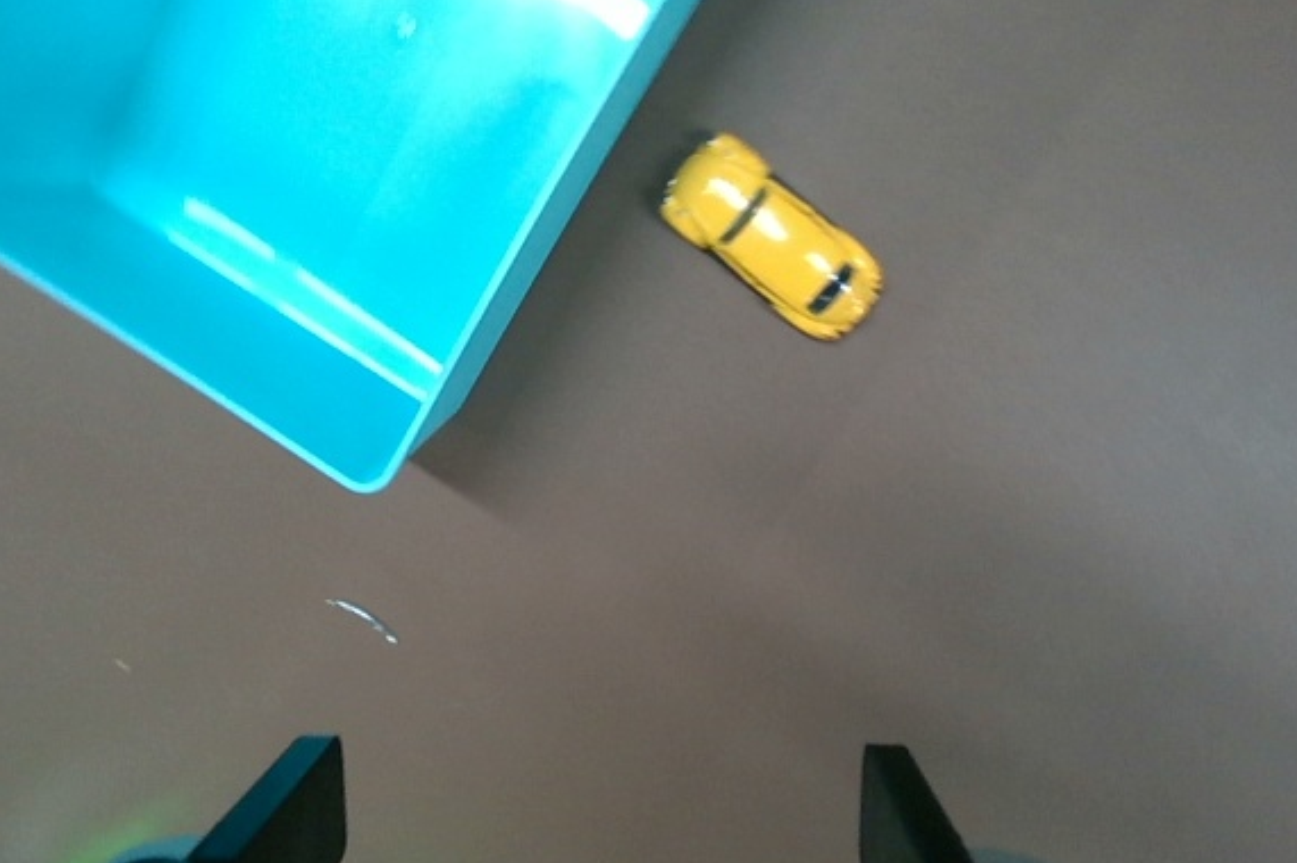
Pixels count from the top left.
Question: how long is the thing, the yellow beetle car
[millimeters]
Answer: 104

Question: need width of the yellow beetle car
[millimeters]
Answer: 43

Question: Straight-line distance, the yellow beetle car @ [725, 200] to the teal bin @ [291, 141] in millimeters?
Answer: 216

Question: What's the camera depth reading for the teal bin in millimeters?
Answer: 425

